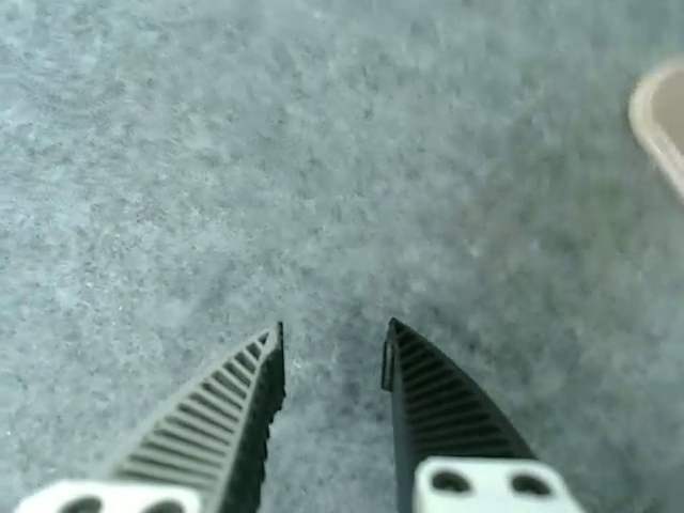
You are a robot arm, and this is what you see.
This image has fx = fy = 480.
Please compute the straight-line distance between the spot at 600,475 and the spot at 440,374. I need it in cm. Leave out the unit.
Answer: 10.9
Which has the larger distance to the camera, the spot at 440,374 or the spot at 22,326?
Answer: spot at 22,326
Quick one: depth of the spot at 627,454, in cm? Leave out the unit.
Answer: 17.0
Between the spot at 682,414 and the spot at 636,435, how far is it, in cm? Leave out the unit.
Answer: 1.8
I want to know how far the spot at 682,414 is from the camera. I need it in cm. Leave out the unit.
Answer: 16.8
